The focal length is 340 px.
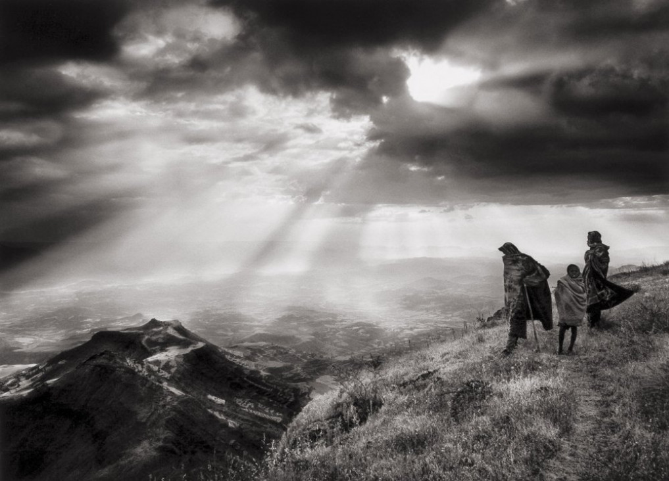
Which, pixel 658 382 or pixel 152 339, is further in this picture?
pixel 152 339

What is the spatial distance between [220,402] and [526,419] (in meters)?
18.4

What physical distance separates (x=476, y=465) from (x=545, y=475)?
1.01 meters

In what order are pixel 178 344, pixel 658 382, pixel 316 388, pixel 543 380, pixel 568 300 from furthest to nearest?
pixel 316 388 > pixel 178 344 > pixel 568 300 > pixel 543 380 > pixel 658 382

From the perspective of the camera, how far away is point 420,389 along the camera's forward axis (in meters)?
12.2

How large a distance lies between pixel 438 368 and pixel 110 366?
17266 mm

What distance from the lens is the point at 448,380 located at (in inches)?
450

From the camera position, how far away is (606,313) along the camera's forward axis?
14016mm

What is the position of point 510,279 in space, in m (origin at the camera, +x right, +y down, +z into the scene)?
(6.51, 1.45, 12.62)

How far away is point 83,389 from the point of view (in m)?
18.2

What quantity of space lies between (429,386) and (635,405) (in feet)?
19.4

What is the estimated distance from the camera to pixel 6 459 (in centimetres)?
1595

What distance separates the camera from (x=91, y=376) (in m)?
18.5

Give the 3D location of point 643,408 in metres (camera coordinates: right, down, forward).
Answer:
(5.88, 3.20, 6.48)

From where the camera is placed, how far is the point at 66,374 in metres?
19.6

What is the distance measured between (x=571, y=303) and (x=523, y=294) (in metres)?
1.65

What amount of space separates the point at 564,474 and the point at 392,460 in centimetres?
280

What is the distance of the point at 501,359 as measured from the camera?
12.0 m

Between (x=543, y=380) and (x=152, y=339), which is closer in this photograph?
(x=543, y=380)

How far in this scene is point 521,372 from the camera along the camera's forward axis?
31.6ft

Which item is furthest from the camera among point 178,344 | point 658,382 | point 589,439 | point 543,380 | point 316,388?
point 316,388

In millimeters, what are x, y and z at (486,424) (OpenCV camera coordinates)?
(3226, 3917, 7223)

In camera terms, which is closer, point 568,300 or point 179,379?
point 568,300
